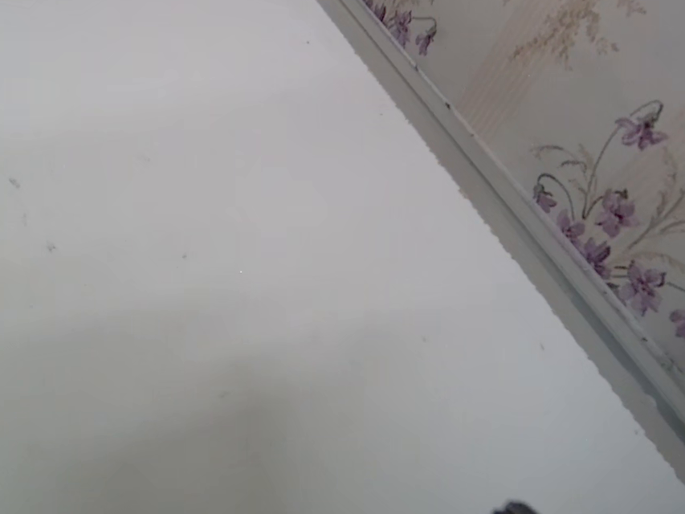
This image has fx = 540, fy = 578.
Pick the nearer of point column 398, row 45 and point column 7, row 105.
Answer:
Point column 7, row 105
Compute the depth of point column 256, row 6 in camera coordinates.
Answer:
Approximately 13.0 inches
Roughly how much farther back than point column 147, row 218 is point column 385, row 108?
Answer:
Approximately 3.8 inches
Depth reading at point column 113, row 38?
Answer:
Approximately 10.7 inches
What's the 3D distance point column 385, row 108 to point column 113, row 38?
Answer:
Approximately 6.2 inches
